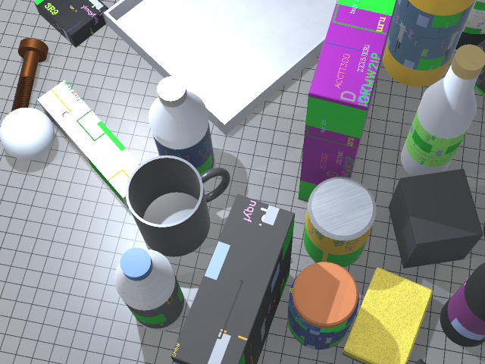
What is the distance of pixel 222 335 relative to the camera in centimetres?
64.3

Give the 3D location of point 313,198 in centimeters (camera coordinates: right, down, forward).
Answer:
(7.7, 1.8, 79.2)

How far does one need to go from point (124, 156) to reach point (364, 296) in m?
0.335

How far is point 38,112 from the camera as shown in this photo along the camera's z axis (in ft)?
2.987

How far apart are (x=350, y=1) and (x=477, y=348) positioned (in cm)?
41.6

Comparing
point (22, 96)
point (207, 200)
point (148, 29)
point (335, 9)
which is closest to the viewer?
point (335, 9)

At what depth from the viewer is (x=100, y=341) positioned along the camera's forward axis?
84.7 centimetres

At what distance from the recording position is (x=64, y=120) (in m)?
0.924

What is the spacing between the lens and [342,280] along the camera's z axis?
747 mm

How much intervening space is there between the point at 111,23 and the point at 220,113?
205 millimetres

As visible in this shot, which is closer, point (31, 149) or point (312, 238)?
point (312, 238)

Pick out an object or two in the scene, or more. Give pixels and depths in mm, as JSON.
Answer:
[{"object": "sponge", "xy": [387, 320], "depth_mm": 820}, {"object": "mug", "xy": [171, 201], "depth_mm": 911}]

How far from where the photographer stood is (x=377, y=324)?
81.8 cm

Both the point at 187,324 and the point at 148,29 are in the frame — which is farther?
the point at 148,29

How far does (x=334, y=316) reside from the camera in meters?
0.732

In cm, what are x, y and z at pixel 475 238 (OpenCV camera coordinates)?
(25.5, 6.2, 80.0)

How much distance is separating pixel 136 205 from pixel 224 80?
0.230 metres

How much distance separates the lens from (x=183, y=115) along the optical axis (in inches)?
30.79
